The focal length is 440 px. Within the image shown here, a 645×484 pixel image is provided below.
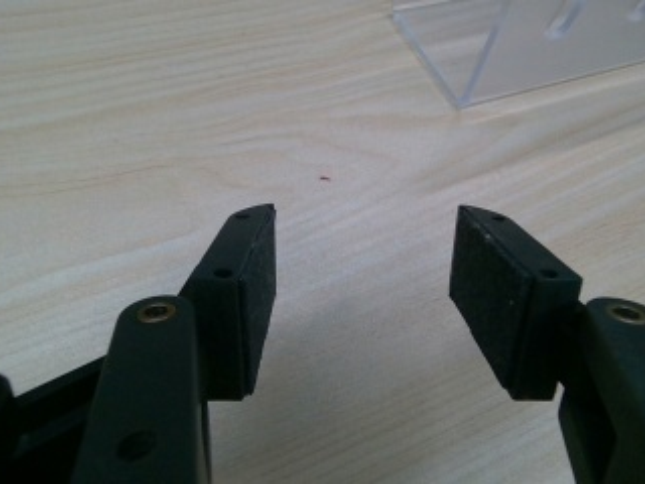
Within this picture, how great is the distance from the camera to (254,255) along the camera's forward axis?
0.295 ft

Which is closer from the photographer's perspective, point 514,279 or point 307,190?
point 514,279

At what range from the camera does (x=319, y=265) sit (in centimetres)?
14.0

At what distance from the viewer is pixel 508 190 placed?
159mm

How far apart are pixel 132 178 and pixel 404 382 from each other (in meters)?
0.111

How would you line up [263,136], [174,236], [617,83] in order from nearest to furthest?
[174,236]
[263,136]
[617,83]

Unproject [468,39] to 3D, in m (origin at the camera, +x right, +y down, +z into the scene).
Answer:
(0.068, -0.095, 0.202)

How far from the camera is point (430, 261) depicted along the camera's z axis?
142 mm

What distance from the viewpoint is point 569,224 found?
15.3cm

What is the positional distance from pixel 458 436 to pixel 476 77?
126 millimetres

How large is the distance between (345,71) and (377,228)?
7.8 cm

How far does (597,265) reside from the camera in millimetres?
145

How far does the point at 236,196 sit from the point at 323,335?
57 mm

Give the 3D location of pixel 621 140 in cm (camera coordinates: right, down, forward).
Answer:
(12.3, -4.2, 17.5)

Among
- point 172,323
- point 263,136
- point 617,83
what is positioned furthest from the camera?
point 617,83

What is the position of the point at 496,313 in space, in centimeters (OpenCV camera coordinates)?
(3.5, 1.4, 8.5)

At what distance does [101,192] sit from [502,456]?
146 mm

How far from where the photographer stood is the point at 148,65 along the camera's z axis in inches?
7.11

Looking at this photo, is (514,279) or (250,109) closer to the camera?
(514,279)

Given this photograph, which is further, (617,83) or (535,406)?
(617,83)

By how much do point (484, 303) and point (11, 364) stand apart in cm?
12.3

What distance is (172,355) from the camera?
0.214ft

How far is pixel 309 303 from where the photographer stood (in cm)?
13.3
